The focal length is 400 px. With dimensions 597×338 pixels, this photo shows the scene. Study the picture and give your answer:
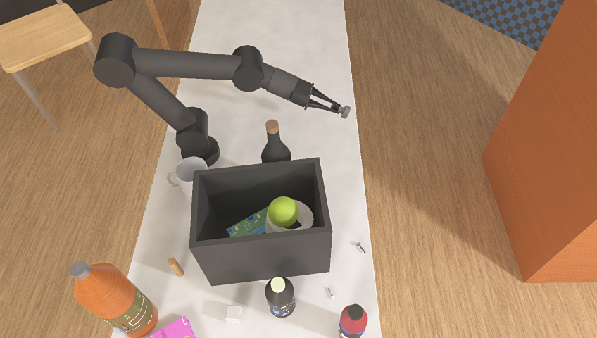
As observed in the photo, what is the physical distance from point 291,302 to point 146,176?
1414 millimetres

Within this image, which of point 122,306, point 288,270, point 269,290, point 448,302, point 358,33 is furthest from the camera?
point 358,33

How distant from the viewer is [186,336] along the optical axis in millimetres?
912

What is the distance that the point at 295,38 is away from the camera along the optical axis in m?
1.598

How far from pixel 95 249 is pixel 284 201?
4.330ft

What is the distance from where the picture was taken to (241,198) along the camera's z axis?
3.396 feet

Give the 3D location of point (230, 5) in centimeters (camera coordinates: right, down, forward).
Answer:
(-29.9, -71.7, 175.4)

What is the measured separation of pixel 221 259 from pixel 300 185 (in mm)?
272

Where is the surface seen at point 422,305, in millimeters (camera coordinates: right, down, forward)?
(502, 554, 1622)

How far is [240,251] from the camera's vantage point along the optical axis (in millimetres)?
862

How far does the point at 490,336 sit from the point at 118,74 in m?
1.573

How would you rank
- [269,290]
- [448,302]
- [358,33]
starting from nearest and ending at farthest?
[269,290] < [448,302] < [358,33]

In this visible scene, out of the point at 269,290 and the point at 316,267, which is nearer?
the point at 269,290

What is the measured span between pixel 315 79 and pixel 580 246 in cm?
108.8

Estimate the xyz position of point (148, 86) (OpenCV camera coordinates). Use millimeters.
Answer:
(-370, -203, 987)

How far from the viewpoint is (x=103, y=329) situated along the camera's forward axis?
1.610 m

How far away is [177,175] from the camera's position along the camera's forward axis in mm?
1087

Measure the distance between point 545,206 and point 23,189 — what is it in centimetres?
239.4

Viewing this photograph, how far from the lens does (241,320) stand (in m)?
0.944

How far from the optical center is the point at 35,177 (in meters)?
2.080

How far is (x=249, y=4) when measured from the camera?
1.755 metres

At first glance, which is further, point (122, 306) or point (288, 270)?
point (288, 270)

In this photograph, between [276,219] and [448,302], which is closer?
[276,219]
